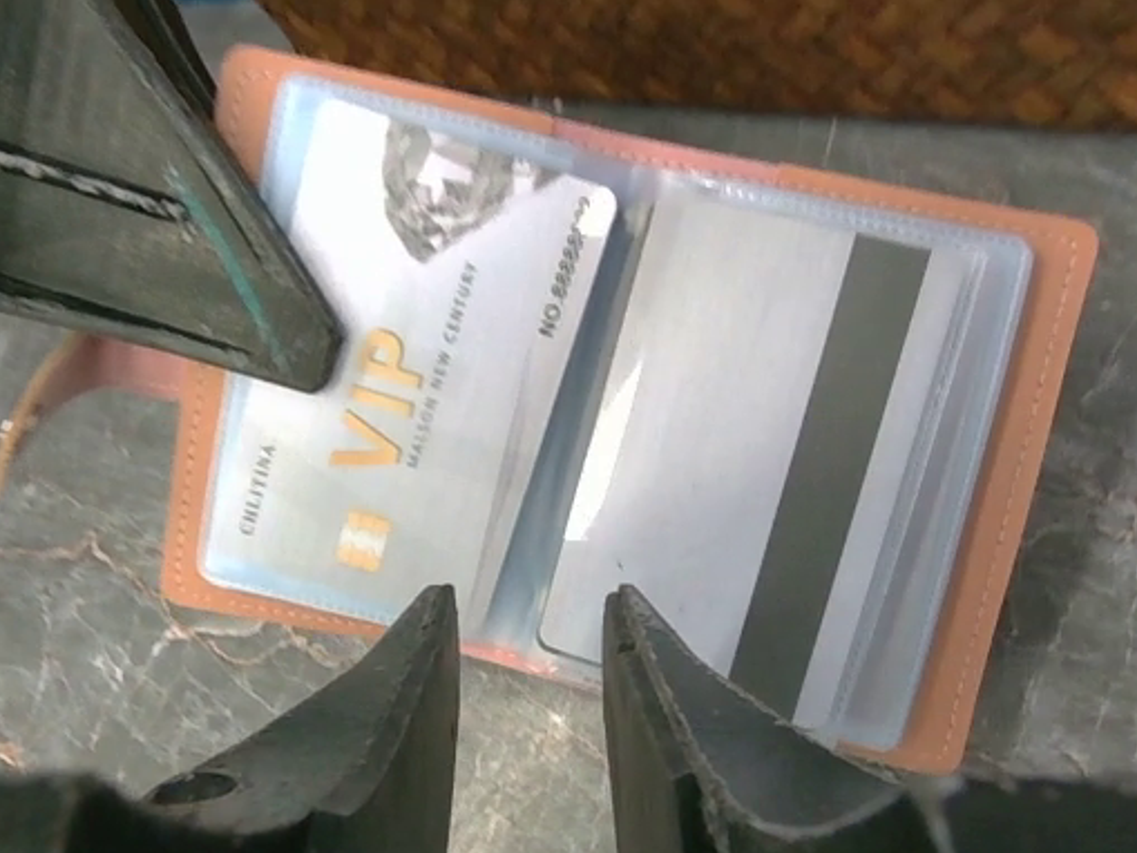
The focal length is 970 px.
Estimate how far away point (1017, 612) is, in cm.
20.2
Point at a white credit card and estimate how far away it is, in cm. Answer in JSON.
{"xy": [369, 478], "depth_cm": 17.8}
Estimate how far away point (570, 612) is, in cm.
17.9
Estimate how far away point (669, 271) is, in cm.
17.1
